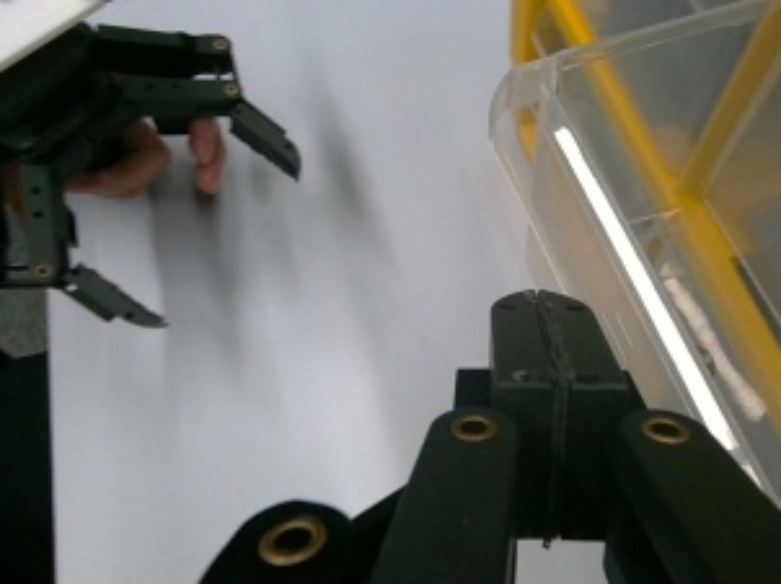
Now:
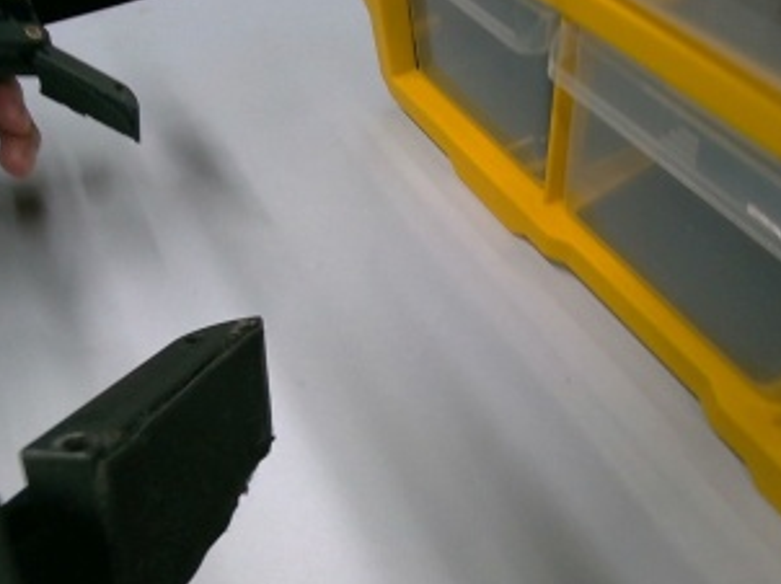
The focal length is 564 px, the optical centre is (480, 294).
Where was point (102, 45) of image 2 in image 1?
[274, 25]
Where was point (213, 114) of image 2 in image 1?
[359, 130]
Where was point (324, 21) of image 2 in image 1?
[472, 39]
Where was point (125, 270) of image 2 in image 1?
[273, 275]
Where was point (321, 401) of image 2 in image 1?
[405, 437]
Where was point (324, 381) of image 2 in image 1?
[410, 420]
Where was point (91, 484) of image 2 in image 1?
on the gripper
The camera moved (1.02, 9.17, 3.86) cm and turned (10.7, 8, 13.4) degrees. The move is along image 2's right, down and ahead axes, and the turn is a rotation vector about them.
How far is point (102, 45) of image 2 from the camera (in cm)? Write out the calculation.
Match in image 1: (274, 25)
Lens distortion: small
With the camera's turn undone = (274, 25) rotated by (-10.7, -8, -13.4) degrees = (149, 194)
Parallax in y = 194 - 45 = 149 px
Pixels from centre = 194 - 294 = -100 px
Depth = (focal length * move down - pixels from centre * move ahead) / parallax = (564 * 9.17 - (-100) * 3.86) / 149 = (5171.88 - (-386)) / 149 = 5557.88 / 149 = 37.3 cm
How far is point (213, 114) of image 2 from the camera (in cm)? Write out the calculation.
Match in image 1: (359, 130)
Lens distortion: small
With the camera's turn undone = (359, 130) rotated by (-10.7, -8, -13.4) degrees = (256, 276)
Parallax in y = 276 - 114 = 162 px
Pixels from centre = 276 - 294 = -18 px
Depth = (focal length * move down - pixels from centre * move ahead) / parallax = (564 * 9.17 - (-18) * 3.86) / 162 = (5171.88 - (-69.48)) / 162 = 5241.36 / 162 = 32.4 cm
